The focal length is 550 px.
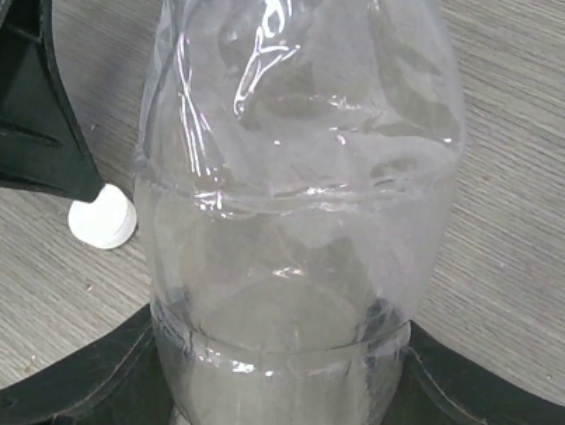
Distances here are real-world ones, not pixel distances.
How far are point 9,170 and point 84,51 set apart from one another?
0.11 meters

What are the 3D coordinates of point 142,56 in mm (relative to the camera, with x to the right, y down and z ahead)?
(-78, -86, 309)

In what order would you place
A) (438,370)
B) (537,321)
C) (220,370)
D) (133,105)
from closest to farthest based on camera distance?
(438,370) → (220,370) → (537,321) → (133,105)

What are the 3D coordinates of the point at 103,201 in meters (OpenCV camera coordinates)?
(-0.089, -0.005, 0.273)

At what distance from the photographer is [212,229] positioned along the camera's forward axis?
12.1cm

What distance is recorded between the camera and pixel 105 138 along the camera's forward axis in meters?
0.30

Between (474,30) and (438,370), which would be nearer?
(438,370)

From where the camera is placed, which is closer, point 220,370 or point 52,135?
point 220,370

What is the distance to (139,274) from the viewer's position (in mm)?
273

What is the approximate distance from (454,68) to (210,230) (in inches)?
7.61

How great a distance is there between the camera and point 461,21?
0.28m

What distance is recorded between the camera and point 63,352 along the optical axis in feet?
0.88

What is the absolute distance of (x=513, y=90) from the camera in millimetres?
262

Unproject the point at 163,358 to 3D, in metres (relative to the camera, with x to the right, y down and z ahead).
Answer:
(-0.026, 0.032, 0.118)

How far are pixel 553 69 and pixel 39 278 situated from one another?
0.902 feet

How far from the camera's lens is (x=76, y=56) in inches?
12.50

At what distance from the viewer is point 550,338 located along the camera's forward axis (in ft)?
0.75

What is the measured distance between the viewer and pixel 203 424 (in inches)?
4.65

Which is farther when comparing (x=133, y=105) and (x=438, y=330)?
(x=133, y=105)

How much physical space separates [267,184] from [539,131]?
182 mm

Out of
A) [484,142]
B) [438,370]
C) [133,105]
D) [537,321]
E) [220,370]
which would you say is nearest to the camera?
[438,370]

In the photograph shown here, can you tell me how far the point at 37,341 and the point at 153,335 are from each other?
0.631ft

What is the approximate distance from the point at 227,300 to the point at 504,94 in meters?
0.20
